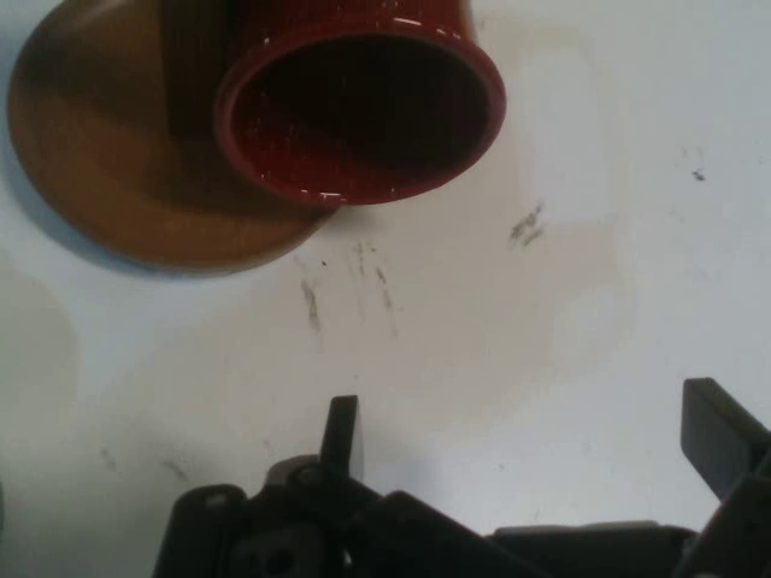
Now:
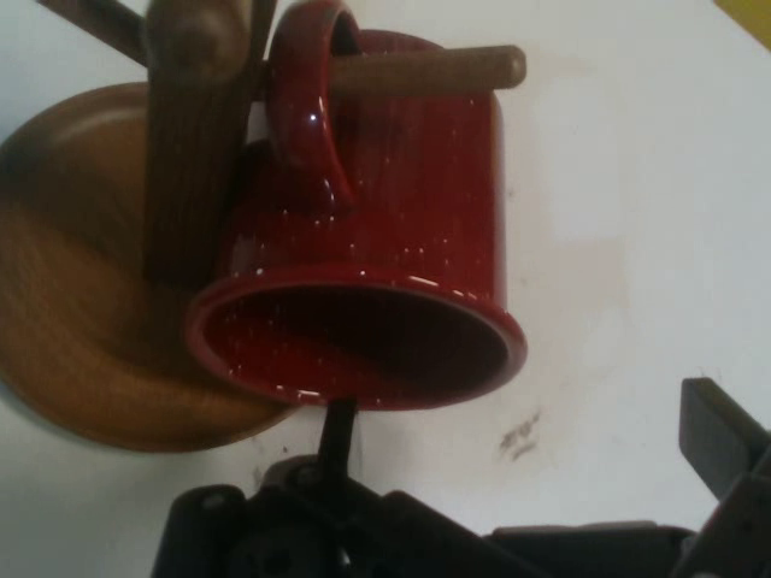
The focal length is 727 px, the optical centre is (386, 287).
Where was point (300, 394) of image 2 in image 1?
[324, 196]
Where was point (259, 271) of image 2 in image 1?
[266, 41]
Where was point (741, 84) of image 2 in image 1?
out of view
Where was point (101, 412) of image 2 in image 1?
[160, 245]
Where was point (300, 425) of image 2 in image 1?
[332, 238]
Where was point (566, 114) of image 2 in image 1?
out of view
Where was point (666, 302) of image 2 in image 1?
[645, 96]
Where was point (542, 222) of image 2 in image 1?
[518, 41]
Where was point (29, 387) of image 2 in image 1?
[95, 231]
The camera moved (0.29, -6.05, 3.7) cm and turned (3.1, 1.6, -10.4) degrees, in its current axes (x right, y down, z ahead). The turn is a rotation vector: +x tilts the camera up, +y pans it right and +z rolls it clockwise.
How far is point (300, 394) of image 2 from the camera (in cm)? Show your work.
Same point in image 1: (324, 196)
Lens distortion: small
With the camera's turn undone = (324, 196) rotated by (-3.1, -1.6, 10.4) degrees = (318, 224)
Shift in y = 224 - 394 = -170 px
Pixels from centre = 224 - 287 = -63 px
Depth = (focal length * move down - pixels from centre * move ahead) / shift = (727 * (-6.05) - (-63) * 3.7) / (-170) = (-4398.35 - (-233.1)) / (-170) = -4165.25 / (-170) = 24.5 cm
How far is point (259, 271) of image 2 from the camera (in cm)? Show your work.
Same point in image 1: (266, 41)
Lens distortion: small
With the camera's turn undone = (266, 41) rotated by (-3.1, -1.6, 10.4) degrees = (290, 64)
Shift in y = 64 - 271 = -207 px
Pixels from centre = 64 - 287 = -223 px
Depth = (focal length * move down - pixels from centre * move ahead) / shift = (727 * (-6.05) - (-223) * 3.7) / (-207) = (-4398.35 - (-825.1)) / (-207) = -3573.25 / (-207) = 17.3 cm
